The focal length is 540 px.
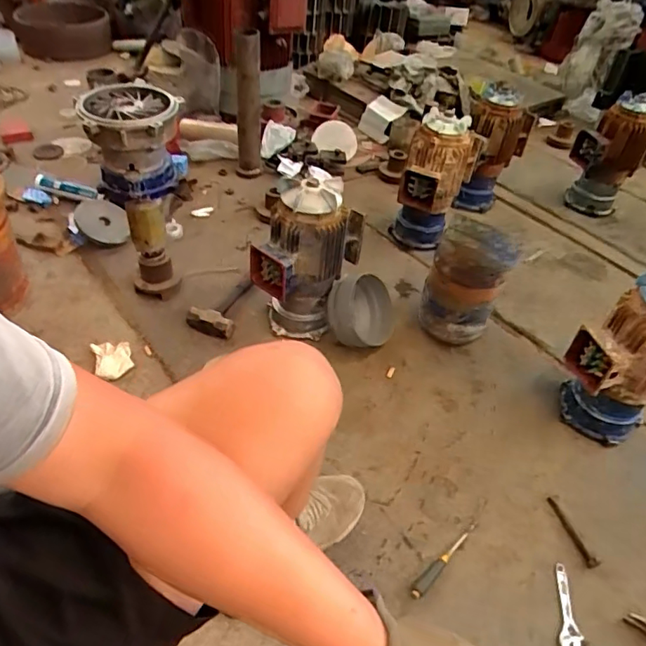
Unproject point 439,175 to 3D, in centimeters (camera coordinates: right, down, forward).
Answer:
(32.4, -41.1, 150.4)

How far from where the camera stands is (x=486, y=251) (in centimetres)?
117.7

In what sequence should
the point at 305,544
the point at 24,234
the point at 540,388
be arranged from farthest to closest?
1. the point at 24,234
2. the point at 540,388
3. the point at 305,544

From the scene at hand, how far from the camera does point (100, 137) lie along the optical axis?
1.11 metres

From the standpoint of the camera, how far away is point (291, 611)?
40.2cm

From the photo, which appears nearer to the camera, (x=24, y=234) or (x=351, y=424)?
(x=351, y=424)

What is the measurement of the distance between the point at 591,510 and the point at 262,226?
3.983 feet

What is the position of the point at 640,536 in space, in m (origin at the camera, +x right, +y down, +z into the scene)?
(0.615, 0.413, 1.045)

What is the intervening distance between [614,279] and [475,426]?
2.663ft

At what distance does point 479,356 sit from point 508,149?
30.56 inches

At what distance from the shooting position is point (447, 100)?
2.31 meters

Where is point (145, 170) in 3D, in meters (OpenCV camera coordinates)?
(-0.390, -0.335, 1.186)

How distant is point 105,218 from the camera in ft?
5.32

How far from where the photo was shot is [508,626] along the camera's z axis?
0.93 m

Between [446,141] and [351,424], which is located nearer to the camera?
[351,424]

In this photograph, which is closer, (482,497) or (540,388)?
(482,497)

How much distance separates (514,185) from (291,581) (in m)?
2.11

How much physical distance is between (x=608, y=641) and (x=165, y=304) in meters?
1.24

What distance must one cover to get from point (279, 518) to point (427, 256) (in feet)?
4.41

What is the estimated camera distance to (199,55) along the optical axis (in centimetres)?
224.8

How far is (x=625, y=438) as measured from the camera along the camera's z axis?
47.49 inches

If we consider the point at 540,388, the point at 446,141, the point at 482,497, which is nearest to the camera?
the point at 482,497

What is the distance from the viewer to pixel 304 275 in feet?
4.08
